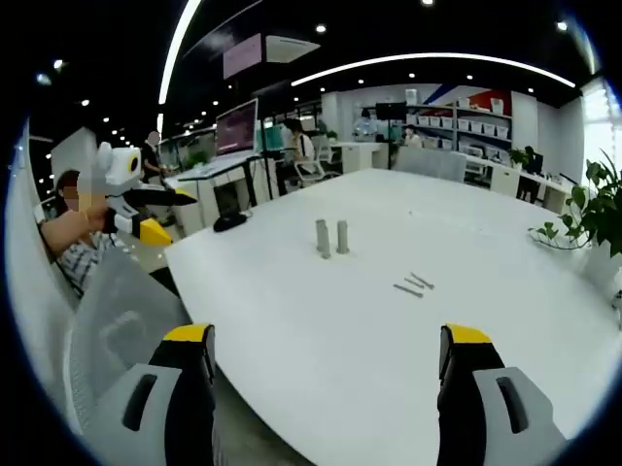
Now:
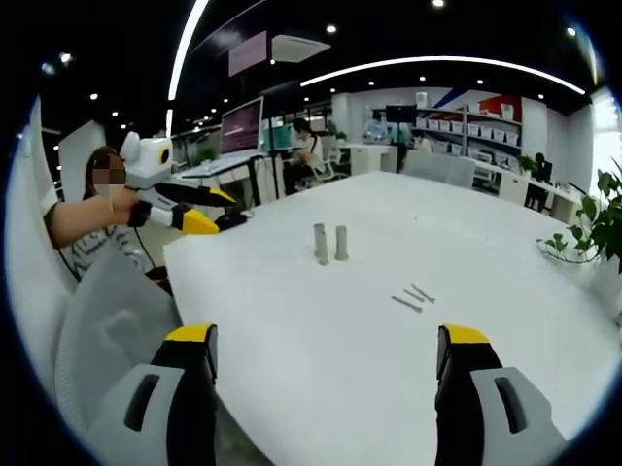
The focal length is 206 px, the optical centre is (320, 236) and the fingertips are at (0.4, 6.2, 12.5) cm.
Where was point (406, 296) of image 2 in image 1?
[407, 284]
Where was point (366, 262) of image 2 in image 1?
[367, 255]
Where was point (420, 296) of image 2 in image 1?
[420, 283]
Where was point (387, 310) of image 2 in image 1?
[389, 300]
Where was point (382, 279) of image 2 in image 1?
[382, 270]
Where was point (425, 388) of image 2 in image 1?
[425, 381]
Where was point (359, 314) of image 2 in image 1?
[363, 303]
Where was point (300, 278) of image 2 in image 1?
[304, 272]
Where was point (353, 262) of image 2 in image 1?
[354, 255]
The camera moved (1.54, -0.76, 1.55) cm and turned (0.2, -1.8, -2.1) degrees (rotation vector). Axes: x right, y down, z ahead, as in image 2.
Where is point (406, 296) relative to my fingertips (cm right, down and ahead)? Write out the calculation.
In image 1: (407, 284)
Lens distortion: small
Corrected for the turn = (407, 284) rotated by (-0.2, 1.8, 2.1) degrees = (413, 289)
Disparity in x = 413 - 406 = 7 px, too small to triangulate
Estimated depth ≈ 28.8 cm
Right of the camera ≈ 13.2 cm
Down from the camera ≈ 9.2 cm
From the fingertips = (right, down, depth) - fingertips = (13.2, 9.2, 28.8) - (0.4, 6.2, 12.5) = (12.8, 3.0, 16.3) cm
Between the fingers? no
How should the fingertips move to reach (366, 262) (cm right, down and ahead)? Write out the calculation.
In image 1: (367, 255)
Lens distortion: small
Corrected for the turn = (367, 255) rotated by (-0.2, 1.8, 2.1) degrees = (373, 258)
Disparity in x = 373 - 366 = 7 px, too small to triangulate
Estimated depth ≈ 37.9 cm
Right of the camera ≈ 8.7 cm
Down from the camera ≈ 4.8 cm
From the fingertips = (right, down, depth) - fingertips = (8.7, 4.8, 37.9) - (0.4, 6.2, 12.5) = (8.3, -1.4, 25.4) cm
Between the fingers? no
